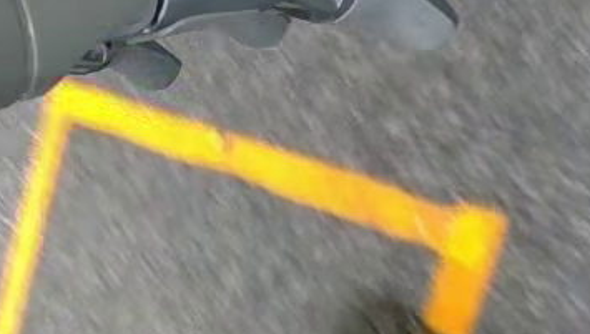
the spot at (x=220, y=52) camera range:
0.742 m.
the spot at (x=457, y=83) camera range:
0.620 m.
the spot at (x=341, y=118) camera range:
0.671 m.
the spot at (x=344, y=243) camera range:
0.662 m.
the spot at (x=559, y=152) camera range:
0.578 m.
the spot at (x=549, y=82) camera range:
0.585 m.
